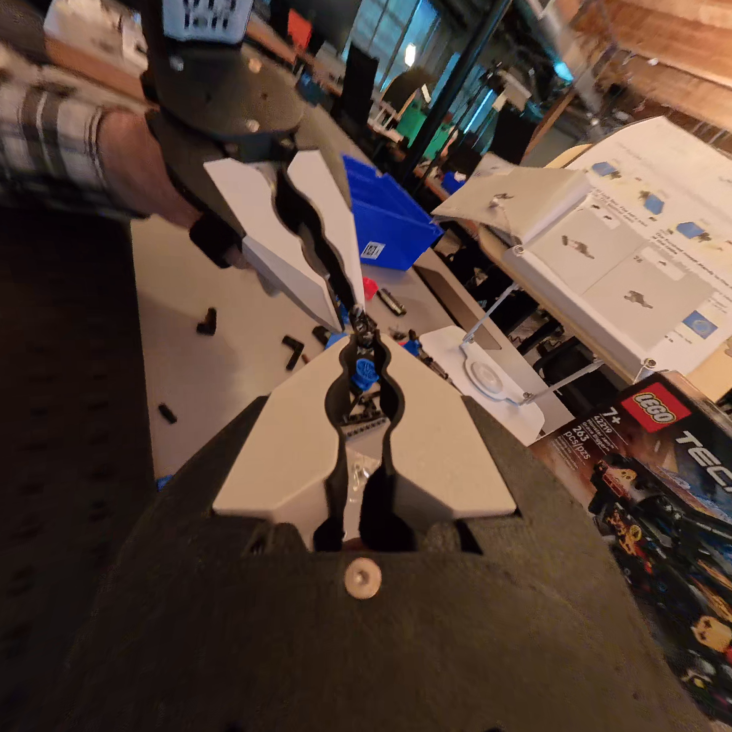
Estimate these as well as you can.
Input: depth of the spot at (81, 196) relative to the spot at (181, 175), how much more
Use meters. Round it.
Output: 0.09 m.
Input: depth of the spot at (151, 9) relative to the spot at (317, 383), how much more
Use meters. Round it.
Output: 0.04 m.
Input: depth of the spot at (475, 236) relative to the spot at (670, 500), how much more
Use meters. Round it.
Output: 1.81 m.
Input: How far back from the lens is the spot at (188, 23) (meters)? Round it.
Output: 0.14 m.
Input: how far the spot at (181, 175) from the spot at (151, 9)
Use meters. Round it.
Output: 0.07 m.
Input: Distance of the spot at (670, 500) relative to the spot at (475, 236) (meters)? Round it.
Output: 2.10 m.
